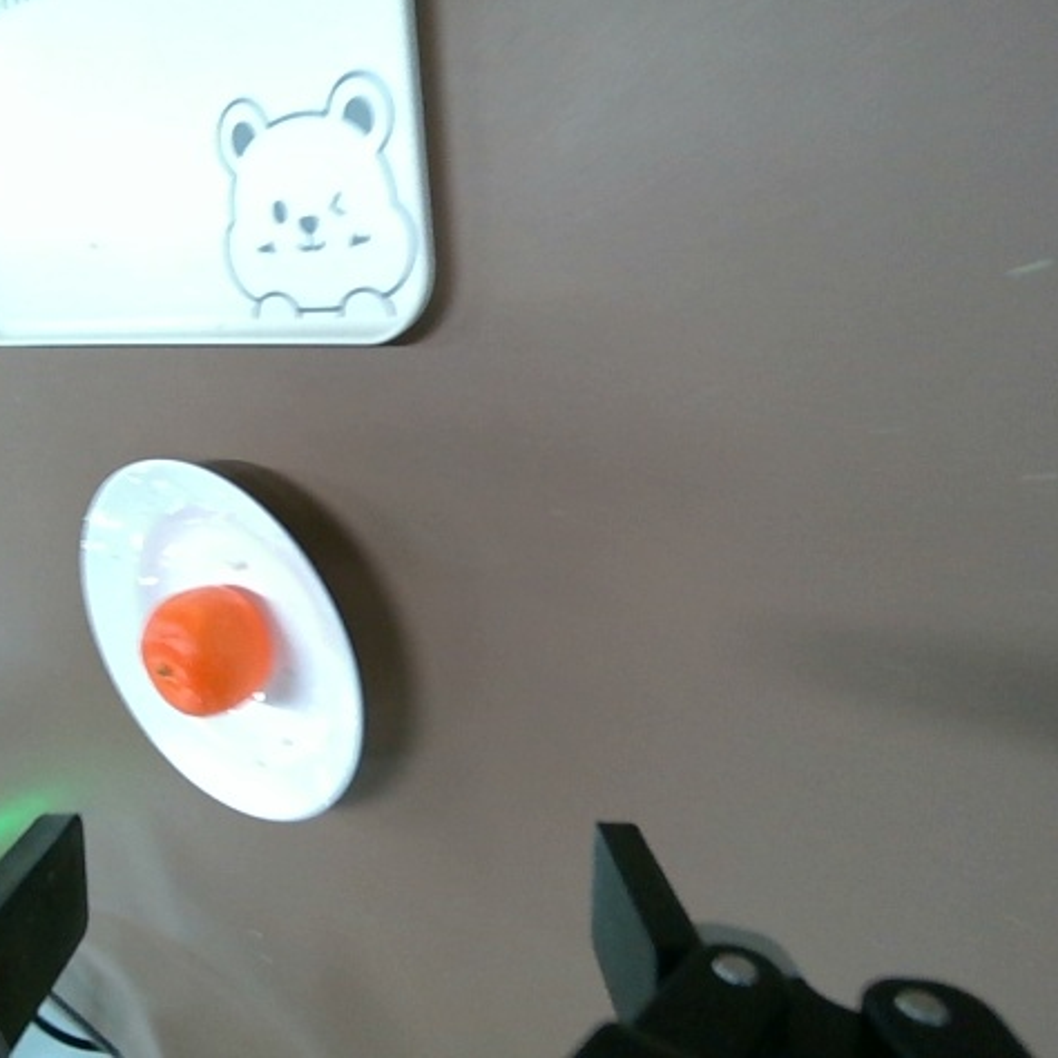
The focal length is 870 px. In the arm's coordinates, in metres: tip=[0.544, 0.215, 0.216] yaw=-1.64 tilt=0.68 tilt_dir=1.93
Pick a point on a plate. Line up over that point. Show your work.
Plate: at (170, 527)
Spot straight below the gripper: (712, 505)
Error right in the image ≈ -0.305 m
Error up in the image ≈ -0.074 m
Image right, in the arm's axes = (cos(yaw), sin(yaw)) = (cos(-1.64), sin(-1.64)) = (-0.069, -0.998)
Image up, in the arm's axes = (-sin(yaw), cos(yaw)) = (0.998, -0.069)
Move = error right × image right + error up × image up = -0.305 × (-0.069, -0.998) + (-0.074) × (0.998, -0.069) = (-0.053, 0.309) m
Goal = tip + move = (0.544, 0.215) + (-0.053, 0.309) = (0.491, 0.524) m
Length of the move = √((-0.053)² + 0.309²) = 0.314 m
Already lined up (within 0.02 m)? 0.314 ≥ 0.02, so no
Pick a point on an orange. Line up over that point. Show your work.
Orange: at (206, 646)
Spot straight below the gripper: (712, 505)
Error right in the image ≈ -0.242 m
Error up in the image ≈ -0.117 m
Image right, in the arm's axes = (cos(yaw), sin(yaw)) = (cos(-1.64), sin(-1.64)) = (-0.069, -0.998)
Image up, in the arm's axes = (-sin(yaw), cos(yaw)) = (0.998, -0.069)
Move = error right × image right + error up × image up = -0.242 × (-0.069, -0.998) + (-0.117) × (0.998, -0.069) = (-0.100, 0.250) m
Goal = tip + move = (0.544, 0.215) + (-0.100, 0.250) = (0.444, 0.465) m
Length of the move = √((-0.100)² + 0.250²) = 0.269 m
Already lined up (within 0.02 m)? 0.269 ≥ 0.02, so no
